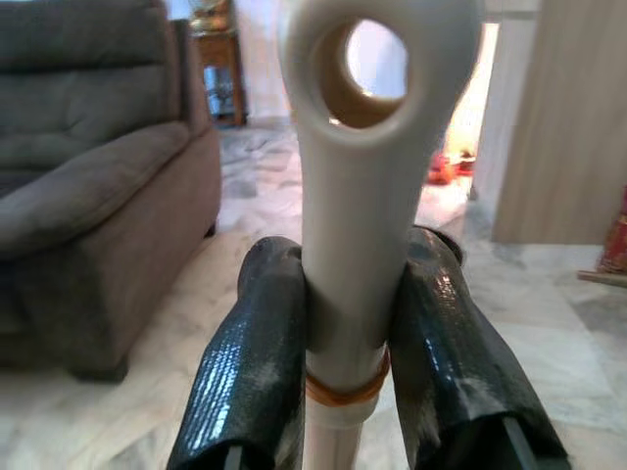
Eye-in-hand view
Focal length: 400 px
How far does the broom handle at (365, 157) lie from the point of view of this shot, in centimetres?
6.0 centimetres from the camera.

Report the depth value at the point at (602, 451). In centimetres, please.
Roughly 86.1 centimetres from the viewpoint.

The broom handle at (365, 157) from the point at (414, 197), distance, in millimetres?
That's roughly 16 millimetres.

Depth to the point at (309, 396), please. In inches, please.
4.0 inches.

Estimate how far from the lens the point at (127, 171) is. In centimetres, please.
Close to 97.2 centimetres.

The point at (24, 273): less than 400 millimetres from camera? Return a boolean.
false

